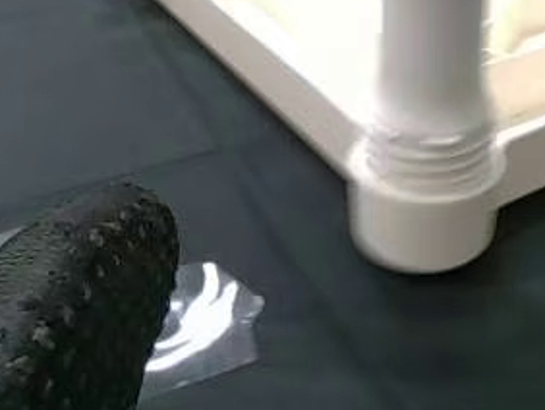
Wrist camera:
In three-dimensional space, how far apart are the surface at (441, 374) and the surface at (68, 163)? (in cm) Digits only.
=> 19.2
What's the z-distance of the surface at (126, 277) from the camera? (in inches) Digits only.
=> 3.4
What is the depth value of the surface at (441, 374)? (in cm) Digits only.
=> 25.6
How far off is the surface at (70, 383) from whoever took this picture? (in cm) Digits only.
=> 7.3
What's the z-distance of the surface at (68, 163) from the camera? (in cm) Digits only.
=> 35.9
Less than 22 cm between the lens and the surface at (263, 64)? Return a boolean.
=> False
